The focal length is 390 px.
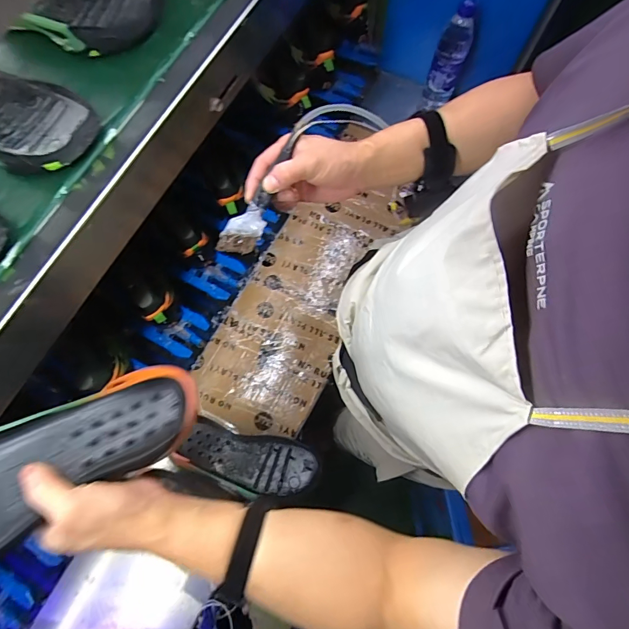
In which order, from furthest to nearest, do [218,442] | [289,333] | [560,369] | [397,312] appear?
[289,333], [218,442], [397,312], [560,369]

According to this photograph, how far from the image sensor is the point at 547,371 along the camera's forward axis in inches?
8.30

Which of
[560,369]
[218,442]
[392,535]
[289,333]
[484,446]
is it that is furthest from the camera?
[289,333]

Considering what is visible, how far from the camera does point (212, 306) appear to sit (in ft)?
3.462

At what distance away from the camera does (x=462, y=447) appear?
26.3cm

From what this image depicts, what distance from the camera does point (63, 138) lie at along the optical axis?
430mm

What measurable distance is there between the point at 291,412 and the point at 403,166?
480 millimetres

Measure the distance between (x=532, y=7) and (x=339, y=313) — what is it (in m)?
0.860

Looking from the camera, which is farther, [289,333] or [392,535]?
[289,333]

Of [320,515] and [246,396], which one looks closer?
[320,515]

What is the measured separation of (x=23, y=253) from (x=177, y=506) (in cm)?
31.4

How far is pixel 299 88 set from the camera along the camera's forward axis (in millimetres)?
883

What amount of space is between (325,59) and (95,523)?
100.7 cm

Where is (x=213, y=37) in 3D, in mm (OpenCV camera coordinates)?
(-125, -343, 487)

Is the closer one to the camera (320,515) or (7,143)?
(320,515)

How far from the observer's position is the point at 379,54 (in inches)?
39.54

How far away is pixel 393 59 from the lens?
1007mm

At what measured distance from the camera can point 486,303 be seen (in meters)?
0.234

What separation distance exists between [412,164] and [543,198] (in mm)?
239

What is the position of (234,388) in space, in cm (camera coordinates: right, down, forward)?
(-15.3, 14.3, 75.7)

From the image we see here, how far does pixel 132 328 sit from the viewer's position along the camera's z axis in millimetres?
834

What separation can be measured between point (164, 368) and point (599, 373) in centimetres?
36.4

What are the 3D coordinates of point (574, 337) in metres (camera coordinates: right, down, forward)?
(0.132, 0.012, 0.202)
